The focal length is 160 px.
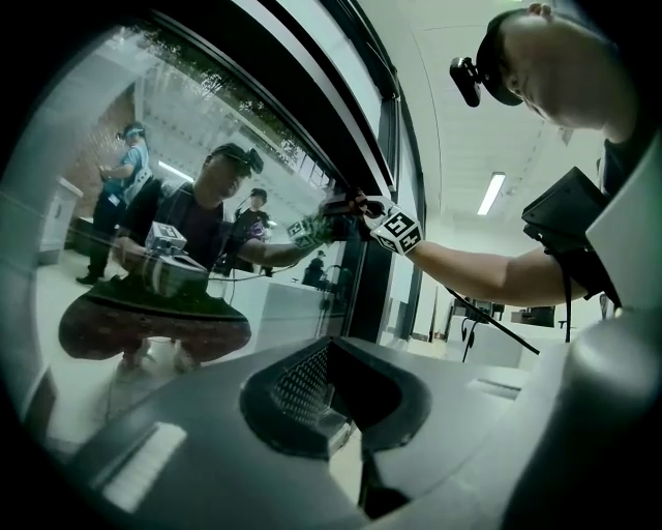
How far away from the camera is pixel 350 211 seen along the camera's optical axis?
1.280 ft

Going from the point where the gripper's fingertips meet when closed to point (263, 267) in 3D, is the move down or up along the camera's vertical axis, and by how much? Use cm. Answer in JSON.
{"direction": "up", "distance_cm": 4.6}

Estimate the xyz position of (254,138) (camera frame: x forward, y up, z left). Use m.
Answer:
(0.223, 0.230, 0.141)

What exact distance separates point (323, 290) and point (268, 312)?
0.569ft

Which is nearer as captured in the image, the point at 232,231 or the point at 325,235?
the point at 232,231

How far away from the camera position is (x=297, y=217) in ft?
1.11

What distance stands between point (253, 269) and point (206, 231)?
0.10 m

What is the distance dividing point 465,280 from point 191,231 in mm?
517

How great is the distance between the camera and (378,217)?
370 mm

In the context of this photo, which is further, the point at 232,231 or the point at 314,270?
the point at 314,270

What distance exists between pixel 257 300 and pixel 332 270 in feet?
0.78

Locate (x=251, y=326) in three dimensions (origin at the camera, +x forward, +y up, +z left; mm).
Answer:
(271, -122, 155)

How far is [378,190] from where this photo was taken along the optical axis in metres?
0.42

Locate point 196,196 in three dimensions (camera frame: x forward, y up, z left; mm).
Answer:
(176, 99, 200)

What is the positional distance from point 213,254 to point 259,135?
0.23 meters

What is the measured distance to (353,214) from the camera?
0.40 metres

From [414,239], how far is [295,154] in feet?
1.04

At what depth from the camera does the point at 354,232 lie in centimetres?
53.5

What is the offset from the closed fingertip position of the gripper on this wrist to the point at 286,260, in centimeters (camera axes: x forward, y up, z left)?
(21.8, 6.1, 10.7)

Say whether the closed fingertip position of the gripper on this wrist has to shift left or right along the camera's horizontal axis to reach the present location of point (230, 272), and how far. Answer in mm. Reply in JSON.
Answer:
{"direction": "left", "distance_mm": 179}

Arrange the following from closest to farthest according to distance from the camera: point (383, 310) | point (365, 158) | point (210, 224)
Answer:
point (210, 224) < point (365, 158) < point (383, 310)

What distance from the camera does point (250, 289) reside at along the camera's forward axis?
0.27 meters

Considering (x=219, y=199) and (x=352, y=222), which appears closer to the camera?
(x=219, y=199)

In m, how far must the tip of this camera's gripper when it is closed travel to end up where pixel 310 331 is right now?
0.33

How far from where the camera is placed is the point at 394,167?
22.51 inches

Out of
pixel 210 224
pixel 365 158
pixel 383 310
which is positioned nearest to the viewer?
pixel 210 224

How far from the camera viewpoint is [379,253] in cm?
54.9
